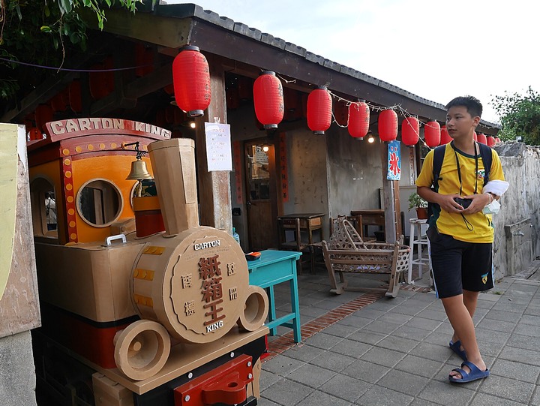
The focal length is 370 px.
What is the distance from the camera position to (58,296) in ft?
8.59

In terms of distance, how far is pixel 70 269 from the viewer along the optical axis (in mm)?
2451

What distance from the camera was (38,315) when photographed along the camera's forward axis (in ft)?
6.13

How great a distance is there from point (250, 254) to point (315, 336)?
131cm

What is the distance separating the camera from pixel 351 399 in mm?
2994

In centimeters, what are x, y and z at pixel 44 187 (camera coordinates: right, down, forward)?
(-200, -14, 330)

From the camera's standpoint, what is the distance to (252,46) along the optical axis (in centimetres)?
399

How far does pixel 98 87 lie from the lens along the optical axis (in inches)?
237

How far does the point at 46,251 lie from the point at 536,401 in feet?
12.6

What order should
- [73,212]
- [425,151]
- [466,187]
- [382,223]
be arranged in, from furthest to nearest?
[425,151]
[382,223]
[466,187]
[73,212]

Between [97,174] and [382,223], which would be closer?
[97,174]

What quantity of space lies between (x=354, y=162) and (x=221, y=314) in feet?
25.4

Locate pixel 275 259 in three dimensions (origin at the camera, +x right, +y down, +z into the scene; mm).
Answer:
(60, 600, 3963)

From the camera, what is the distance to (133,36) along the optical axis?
12.5 feet

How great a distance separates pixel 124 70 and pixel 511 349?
6.04 meters

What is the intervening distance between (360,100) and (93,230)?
4.53 metres

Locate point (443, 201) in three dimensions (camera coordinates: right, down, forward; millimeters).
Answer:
(1464, -13, 3131)

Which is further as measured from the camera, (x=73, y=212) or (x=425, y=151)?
(x=425, y=151)

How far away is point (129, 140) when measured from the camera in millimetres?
2957

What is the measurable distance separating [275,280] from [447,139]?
20.5 ft

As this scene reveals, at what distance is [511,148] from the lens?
299 inches

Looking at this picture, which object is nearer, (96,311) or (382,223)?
(96,311)

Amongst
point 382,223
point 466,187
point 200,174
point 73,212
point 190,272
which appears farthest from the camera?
point 382,223
